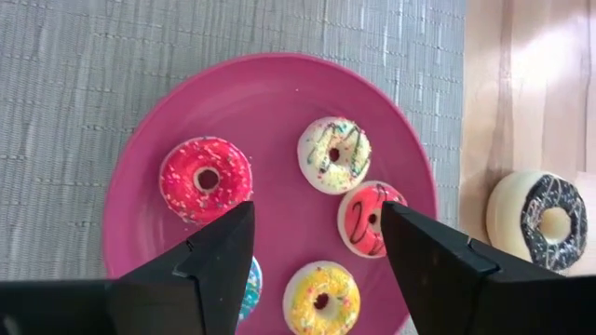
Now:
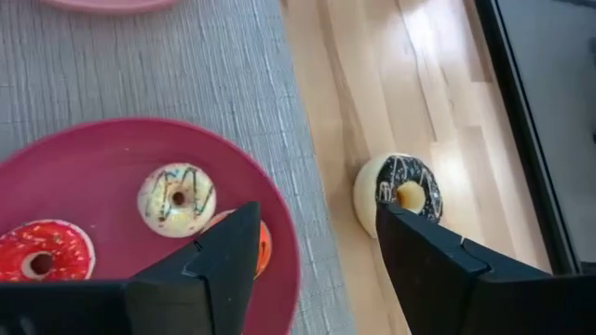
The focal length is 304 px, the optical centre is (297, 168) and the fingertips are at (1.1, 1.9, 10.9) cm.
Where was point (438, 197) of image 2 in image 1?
[583, 233]
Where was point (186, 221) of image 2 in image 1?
[343, 179]
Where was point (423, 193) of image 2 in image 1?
[569, 224]
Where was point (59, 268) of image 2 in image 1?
[226, 188]
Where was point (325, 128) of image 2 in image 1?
[476, 125]
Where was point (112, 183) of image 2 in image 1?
[277, 120]
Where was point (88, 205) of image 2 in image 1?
[254, 136]
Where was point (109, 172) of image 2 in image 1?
[278, 108]
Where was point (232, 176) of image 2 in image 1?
[387, 146]
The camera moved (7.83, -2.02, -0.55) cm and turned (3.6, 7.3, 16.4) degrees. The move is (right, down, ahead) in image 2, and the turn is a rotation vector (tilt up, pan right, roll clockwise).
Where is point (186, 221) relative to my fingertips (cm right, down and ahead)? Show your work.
Match in image 1: (343, 179)
Lens distortion: small
Corrected for the turn = (343, 179) rotated by (-3.6, -7.3, -16.4) degrees = (308, 190)
Disparity in x = 308 − 186 = 122 px
Pixels from centre = 308 − 297 = 11 px
Depth = (focal length × move right − pixels from centre × move ahead) / disparity = (304 × 7.83 − 11 × (-0.55)) / 122 = (2380.32 − (-6.05)) / 122 = 2386.37 / 122 = 19.6 cm
Right of the camera = (x − centre x) × depth / focal length = (186 − 297) × 19.6 / 304 = -7.2 cm
Down from the camera = (y − centre y) × depth / focal length = (221 − 168) × 19.6 / 304 = 3.4 cm
Offset = (right, down, depth) − fingertips = (-7.2, 3.4, 19.6) − (1.1, 1.9, 10.9) = (-8.3, 1.5, 8.7) cm
Would closing now pinch that exact spot? no
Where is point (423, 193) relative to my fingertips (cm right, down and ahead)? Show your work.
Match in image 1: (569, 224)
Lens distortion: small
Corrected for the turn = (569, 224) rotated by (-3.6, -7.3, -16.4) degrees = (514, 170)
Disparity in x = 514 − 423 = 91 px
Pixels from centre = 514 − 297 = 217 px
Depth = (focal length × move right − pixels from centre × move ahead) / disparity = (304 × 7.83 − 217 × (-0.55)) / 91 = (2380.32 − (-119.35)) / 91 = 2499.67 / 91 = 27.5 cm
Right of the camera = (x − centre x) × depth / focal length = (423 − 297) × 27.5 / 304 = 11.4 cm
Down from the camera = (y − centre y) × depth / focal length = (193 − 168) × 27.5 / 304 = 2.3 cm
Offset = (right, down, depth) − fingertips = (11.4, 2.3, 27.5) − (1.1, 1.9, 10.9) = (10.3, 0.4, 16.6) cm
Would closing now pinch that exact spot? no
